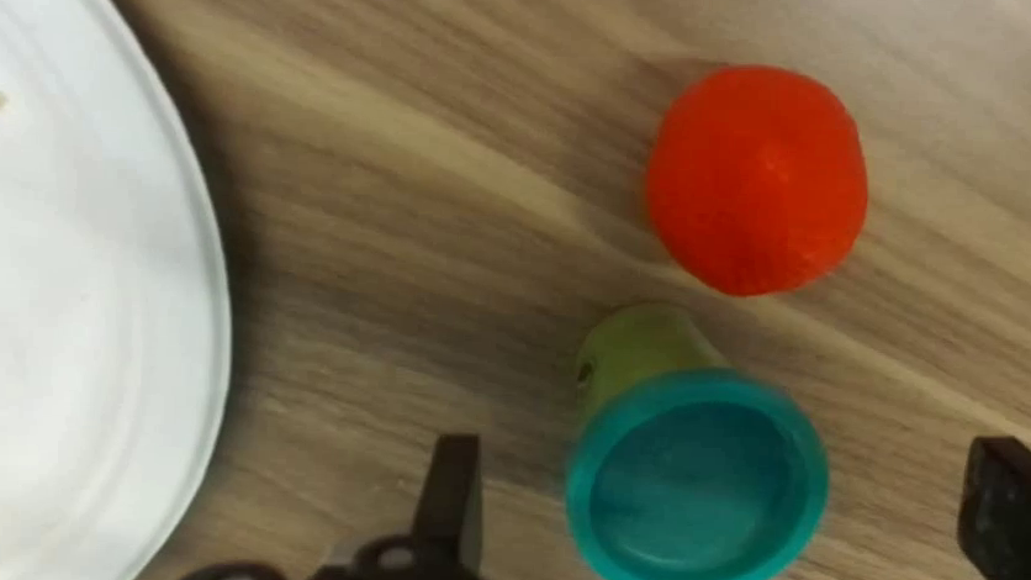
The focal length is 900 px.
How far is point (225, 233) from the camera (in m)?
0.20
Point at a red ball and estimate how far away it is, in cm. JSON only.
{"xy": [756, 184], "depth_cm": 15.7}
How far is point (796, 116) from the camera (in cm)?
16.0
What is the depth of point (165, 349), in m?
0.19
